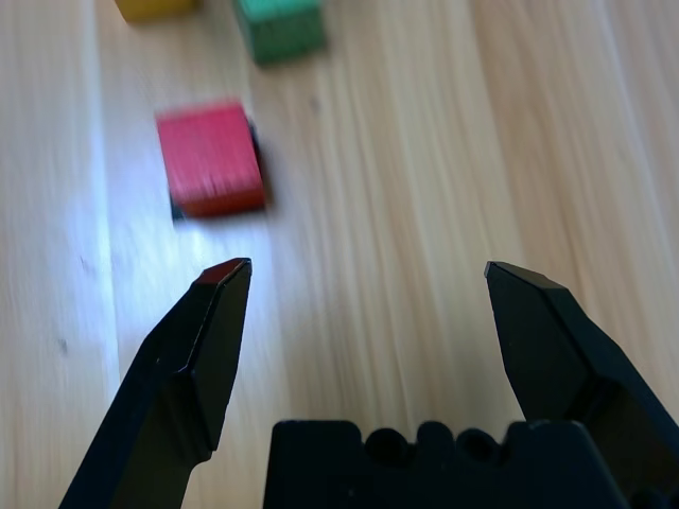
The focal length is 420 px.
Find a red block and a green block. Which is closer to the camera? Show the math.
Red block: pixel (206, 142), depth ≈ 18.6 cm
Green block: pixel (281, 29), depth ≈ 21.2 cm
Comparison: 18.6 < 21.2
Answer: red block
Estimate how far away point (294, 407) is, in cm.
20.6
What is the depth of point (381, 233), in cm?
22.7
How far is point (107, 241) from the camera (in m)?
0.213
